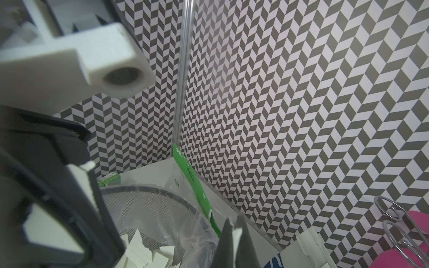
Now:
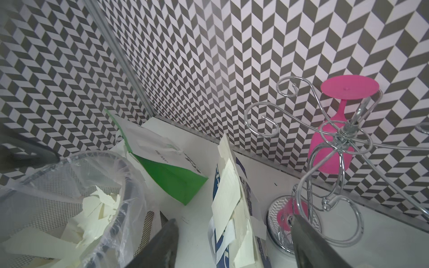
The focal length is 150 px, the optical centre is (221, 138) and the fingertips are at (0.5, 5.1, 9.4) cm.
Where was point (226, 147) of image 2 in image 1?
[315, 246]
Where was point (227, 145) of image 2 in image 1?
[315, 242]
